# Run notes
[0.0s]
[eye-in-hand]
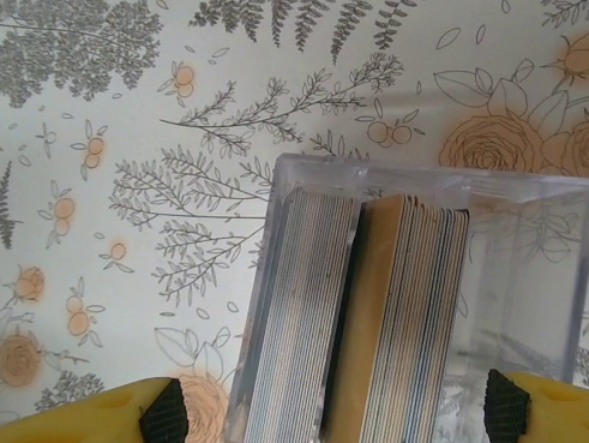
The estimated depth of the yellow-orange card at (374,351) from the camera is thirteen centimetres.
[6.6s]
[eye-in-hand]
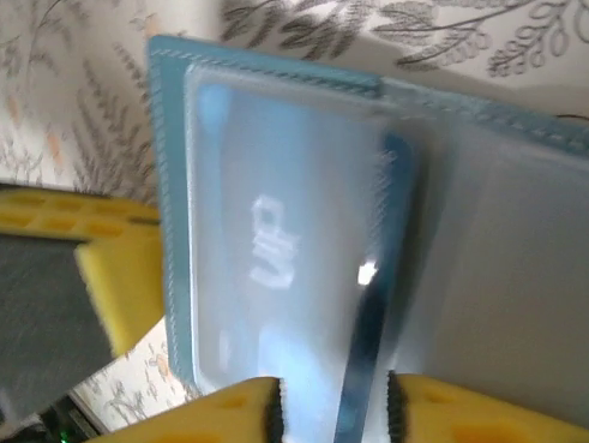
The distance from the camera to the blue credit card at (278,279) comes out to ten centimetres.
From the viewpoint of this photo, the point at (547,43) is seven centimetres away.
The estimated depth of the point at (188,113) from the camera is eleven centimetres.
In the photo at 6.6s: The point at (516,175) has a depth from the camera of seven centimetres.
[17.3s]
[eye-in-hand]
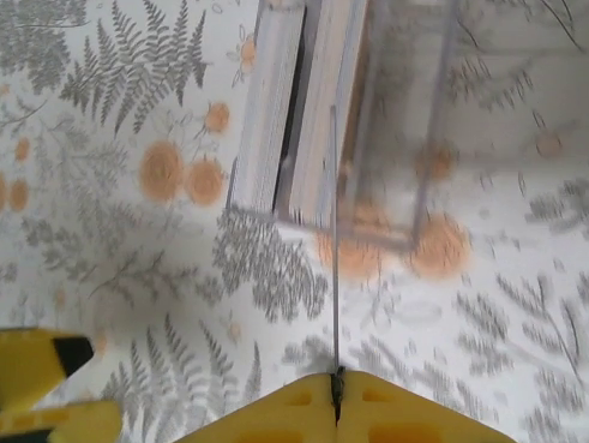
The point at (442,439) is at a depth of seven centimetres.
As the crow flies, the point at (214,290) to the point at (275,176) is twelve centimetres.
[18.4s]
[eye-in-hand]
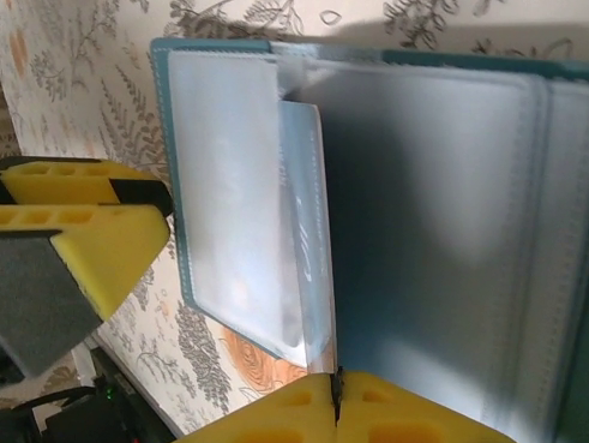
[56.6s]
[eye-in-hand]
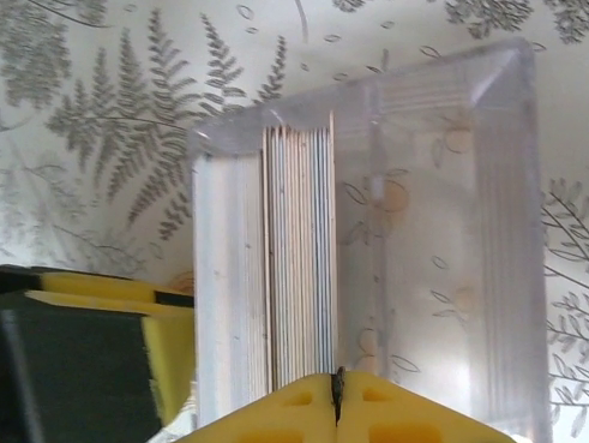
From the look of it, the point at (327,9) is eighteen centimetres from the camera.
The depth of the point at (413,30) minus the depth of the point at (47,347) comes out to three centimetres.
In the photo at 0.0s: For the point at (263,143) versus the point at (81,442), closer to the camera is the point at (81,442).
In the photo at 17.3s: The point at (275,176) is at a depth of nineteen centimetres.
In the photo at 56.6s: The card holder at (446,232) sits fifteen centimetres from the camera.
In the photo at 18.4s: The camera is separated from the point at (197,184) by sixteen centimetres.
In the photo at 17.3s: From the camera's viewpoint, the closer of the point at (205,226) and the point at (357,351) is the point at (357,351).
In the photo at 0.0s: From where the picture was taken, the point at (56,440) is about seven centimetres away.
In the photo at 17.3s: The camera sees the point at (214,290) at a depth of twenty-eight centimetres.
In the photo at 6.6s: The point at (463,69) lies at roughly eight centimetres from the camera.
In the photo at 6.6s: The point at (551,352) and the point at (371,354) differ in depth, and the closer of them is the point at (551,352).
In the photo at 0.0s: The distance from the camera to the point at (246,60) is twenty-three centimetres.
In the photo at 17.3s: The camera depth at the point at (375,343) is twenty-two centimetres.
